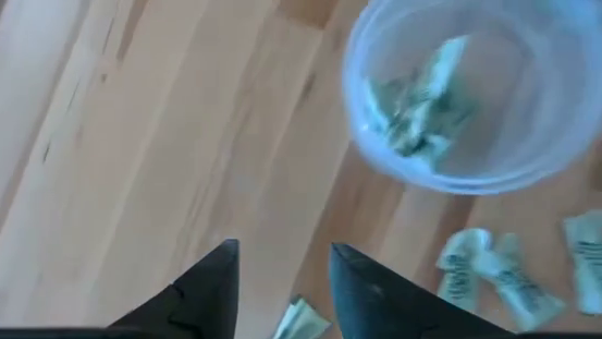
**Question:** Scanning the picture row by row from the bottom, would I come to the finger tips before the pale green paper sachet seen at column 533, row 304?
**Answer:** no

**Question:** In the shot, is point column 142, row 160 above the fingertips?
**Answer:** yes

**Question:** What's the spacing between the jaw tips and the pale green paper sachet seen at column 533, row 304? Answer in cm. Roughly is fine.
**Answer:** 19 cm

